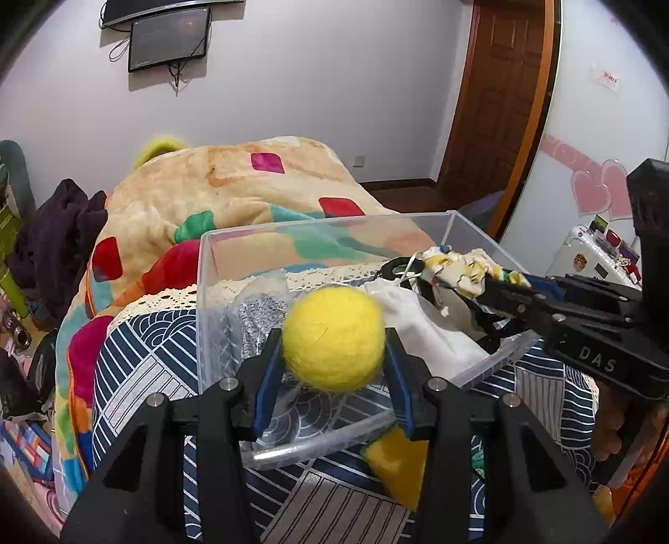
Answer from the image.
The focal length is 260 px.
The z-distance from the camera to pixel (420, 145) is six feet.
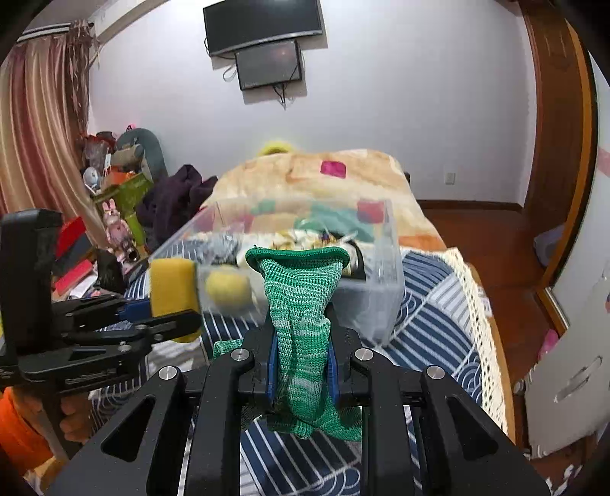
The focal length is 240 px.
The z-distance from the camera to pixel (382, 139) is four feet.
